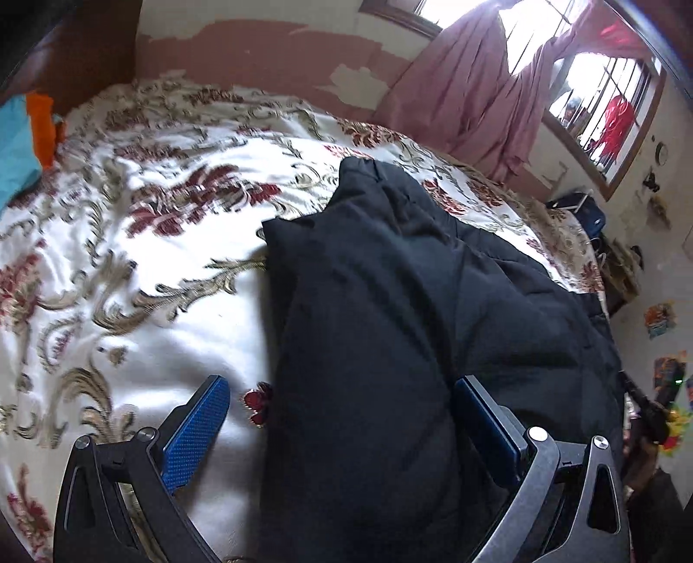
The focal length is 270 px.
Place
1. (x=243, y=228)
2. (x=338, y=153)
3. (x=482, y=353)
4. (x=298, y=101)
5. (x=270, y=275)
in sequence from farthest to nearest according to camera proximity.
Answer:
(x=298, y=101)
(x=338, y=153)
(x=243, y=228)
(x=270, y=275)
(x=482, y=353)

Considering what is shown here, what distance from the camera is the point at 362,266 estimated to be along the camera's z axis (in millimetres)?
129

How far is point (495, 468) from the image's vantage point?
0.07 metres

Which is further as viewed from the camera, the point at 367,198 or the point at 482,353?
the point at 367,198

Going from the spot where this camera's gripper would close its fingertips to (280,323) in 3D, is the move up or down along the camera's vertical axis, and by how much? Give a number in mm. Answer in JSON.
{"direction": "up", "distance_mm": 24}

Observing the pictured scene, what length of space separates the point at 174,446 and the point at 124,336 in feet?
0.28

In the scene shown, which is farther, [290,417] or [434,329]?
[434,329]

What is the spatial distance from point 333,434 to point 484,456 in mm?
57

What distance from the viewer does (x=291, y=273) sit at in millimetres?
139

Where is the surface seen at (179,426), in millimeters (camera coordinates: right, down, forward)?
(-54, 41, 69)

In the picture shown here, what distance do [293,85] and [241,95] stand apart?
0.30m

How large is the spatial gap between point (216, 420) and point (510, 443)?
10.7 cm

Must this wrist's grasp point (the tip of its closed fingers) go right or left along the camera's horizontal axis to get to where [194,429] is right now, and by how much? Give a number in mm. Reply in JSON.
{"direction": "left", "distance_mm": 51}

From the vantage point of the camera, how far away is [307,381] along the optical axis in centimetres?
10.1

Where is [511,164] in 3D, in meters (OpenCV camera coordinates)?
(0.737, -0.600, 0.878)

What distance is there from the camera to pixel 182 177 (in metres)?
0.27

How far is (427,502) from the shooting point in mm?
74

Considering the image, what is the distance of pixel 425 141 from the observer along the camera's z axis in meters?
0.87

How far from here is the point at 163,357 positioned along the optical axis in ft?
0.35

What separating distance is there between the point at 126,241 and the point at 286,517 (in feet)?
0.74

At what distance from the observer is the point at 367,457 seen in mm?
83

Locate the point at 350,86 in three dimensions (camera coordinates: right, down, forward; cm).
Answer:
(3.0, -79.2, 74.5)

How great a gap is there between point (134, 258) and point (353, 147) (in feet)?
2.00

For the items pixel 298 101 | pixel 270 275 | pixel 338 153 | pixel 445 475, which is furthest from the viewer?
pixel 298 101

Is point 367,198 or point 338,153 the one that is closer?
point 367,198

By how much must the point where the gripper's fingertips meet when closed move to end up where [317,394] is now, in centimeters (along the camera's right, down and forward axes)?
(-0.9, 0.0, -3.3)

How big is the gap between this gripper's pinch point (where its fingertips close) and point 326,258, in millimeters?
57
